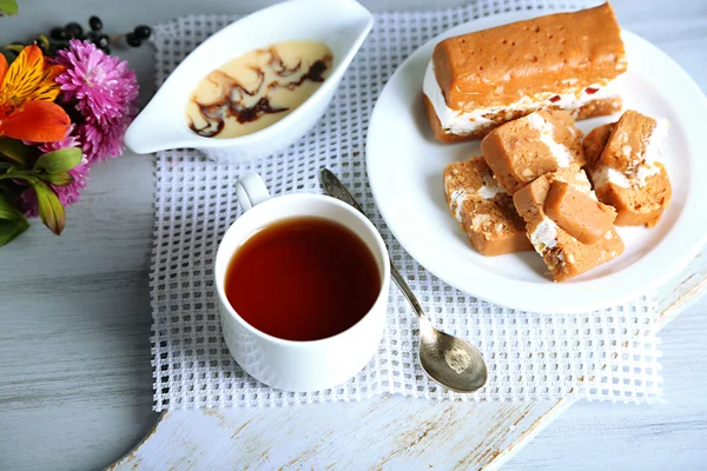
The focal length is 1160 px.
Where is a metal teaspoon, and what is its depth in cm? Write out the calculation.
Position in the image: (433, 340)
Endpoints: (322, 168), (473, 390)
Span in the image = sqrt((473 - 322)^2 + (390 - 168)^2) = 268 px
Physical span ≈ 12.8 cm
Distance = focal length * physical span / span in the image = 1160 * 12.8 / 268 = 55.4 cm
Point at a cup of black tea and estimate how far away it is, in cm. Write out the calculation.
Position in the image: (302, 289)
Endpoints: (259, 176), (321, 387)
Span in the image = sqrt((321 - 259)^2 + (387 - 176)^2) = 220 px
Physical span ≈ 10.0 cm
Distance = focal length * physical span / span in the image = 1160 * 10.0 / 220 = 52.7 cm
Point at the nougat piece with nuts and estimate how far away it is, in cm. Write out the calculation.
Position in the image: (555, 236)
Endpoints: (533, 181), (589, 269)
Span in the image = sqrt((589 - 533)^2 + (269 - 181)^2) = 104 px
Physical span ≈ 5.0 cm
Distance = focal length * physical span / span in the image = 1160 * 5.0 / 104 = 55.8 cm
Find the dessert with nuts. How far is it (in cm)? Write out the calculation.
Position in the image: (483, 209)
Endpoints: (453, 164), (513, 251)
Span in the image = sqrt((513 - 453)^2 + (251 - 164)^2) = 106 px
Physical span ≈ 5.3 cm
Distance = focal length * physical span / span in the image = 1160 * 5.3 / 106 = 58.0 cm
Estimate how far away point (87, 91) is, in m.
0.59
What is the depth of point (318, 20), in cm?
63.3
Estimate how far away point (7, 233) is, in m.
0.60
